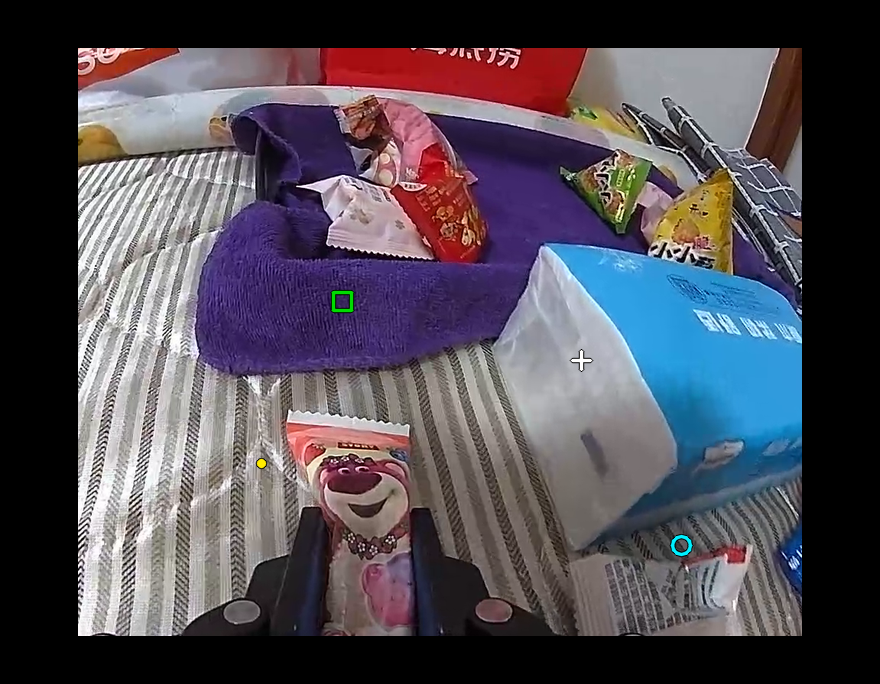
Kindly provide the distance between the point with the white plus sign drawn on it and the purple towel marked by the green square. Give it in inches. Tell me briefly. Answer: Just about 3.0 inches.
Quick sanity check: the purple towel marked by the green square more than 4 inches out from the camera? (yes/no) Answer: yes
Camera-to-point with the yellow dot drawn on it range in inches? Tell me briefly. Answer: Depth: 5.1 inches.
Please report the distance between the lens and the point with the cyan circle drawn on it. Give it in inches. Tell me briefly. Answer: I'd estimate 5.5 inches.
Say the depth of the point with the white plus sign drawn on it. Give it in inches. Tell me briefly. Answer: It's 5.3 inches away.
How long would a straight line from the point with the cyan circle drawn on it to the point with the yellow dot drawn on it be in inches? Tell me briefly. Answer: Just about 5.7 inches.
